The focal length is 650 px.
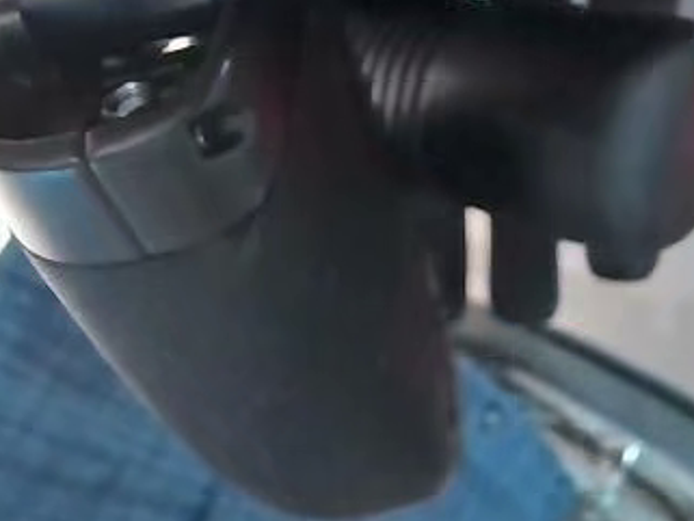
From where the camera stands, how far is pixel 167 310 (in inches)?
2.67

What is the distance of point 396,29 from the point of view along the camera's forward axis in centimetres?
7.6

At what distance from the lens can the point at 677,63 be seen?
0.065 meters

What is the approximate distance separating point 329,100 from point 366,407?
39 millimetres

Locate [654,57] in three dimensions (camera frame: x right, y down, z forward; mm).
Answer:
(33, -22, 64)

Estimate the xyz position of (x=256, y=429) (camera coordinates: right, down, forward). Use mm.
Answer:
(-10, 20, 81)

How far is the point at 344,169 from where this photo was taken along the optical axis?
70 millimetres

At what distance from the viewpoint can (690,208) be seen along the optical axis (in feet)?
0.234

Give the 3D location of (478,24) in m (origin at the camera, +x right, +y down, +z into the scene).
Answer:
(0.015, -0.028, 0.073)

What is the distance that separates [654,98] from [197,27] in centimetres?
4.7

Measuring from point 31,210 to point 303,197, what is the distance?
0.023m

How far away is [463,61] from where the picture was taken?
73mm

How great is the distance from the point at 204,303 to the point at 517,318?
7.8 cm

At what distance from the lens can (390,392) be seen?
85 millimetres

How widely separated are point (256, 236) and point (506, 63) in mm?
34

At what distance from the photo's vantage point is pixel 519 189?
0.246 feet

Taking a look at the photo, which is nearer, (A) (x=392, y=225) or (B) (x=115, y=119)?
(B) (x=115, y=119)

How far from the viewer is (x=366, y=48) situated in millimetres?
77
